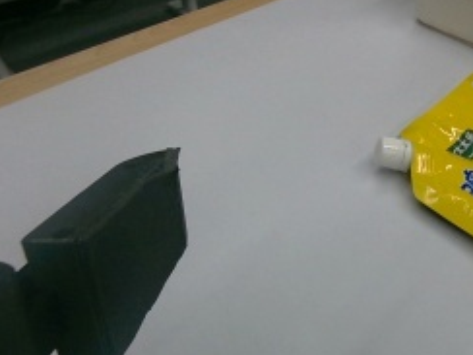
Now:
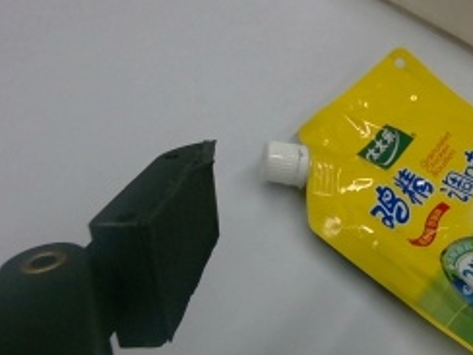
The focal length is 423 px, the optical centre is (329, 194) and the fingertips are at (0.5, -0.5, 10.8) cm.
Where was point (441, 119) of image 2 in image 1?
out of view
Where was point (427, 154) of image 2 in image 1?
out of view
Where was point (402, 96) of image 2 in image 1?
out of view
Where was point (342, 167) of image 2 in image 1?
[435, 158]
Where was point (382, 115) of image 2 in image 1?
[465, 122]
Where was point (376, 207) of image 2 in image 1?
[464, 184]
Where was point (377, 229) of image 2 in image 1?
[466, 198]
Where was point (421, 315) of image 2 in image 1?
out of view
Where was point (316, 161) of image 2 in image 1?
[416, 154]
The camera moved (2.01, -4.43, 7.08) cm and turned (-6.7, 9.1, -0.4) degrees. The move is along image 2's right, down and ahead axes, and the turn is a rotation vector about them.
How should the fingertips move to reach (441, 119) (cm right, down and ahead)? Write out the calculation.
Match in image 1: out of view, so can't triangulate
Depth by eye ≈ 25.4 cm
Right of the camera = (x - centre x) · depth / focal length = (441 - 329) · 25.4 / 423 = 6.7 cm
Down from the camera = (y - centre y) · depth / focal length = (119 - 194) · 25.4 / 423 = -4.5 cm
From the fingertips = (right, down, depth) - fingertips = (6.7, -4.5, 25.4) - (0.5, -0.5, 10.8) = (6.2, -4.0, 14.6) cm
Is that point where the fingertips would close? no
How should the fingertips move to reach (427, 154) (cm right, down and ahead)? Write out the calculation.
Match in image 1: out of view, so can't triangulate
Depth by eye ≈ 23.7 cm
Right of the camera = (x - centre x) · depth / focal length = (427 - 329) · 23.7 / 423 = 5.5 cm
Down from the camera = (y - centre y) · depth / focal length = (154 - 194) · 23.7 / 423 = -2.2 cm
From the fingertips = (right, down, depth) - fingertips = (5.5, -2.2, 23.7) - (0.5, -0.5, 10.8) = (5.0, -1.7, 12.9) cm
Is that point where the fingertips would close? no
